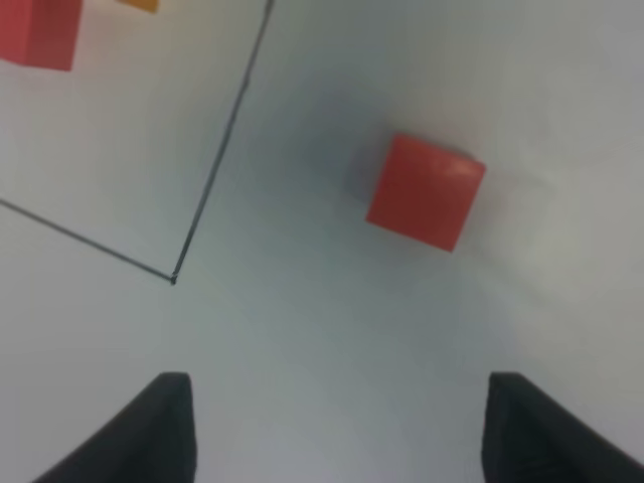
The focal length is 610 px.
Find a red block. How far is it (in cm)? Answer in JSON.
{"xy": [428, 186], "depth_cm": 25.9}
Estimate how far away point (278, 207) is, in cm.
30.3
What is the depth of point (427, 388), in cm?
31.6
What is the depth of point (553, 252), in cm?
28.9
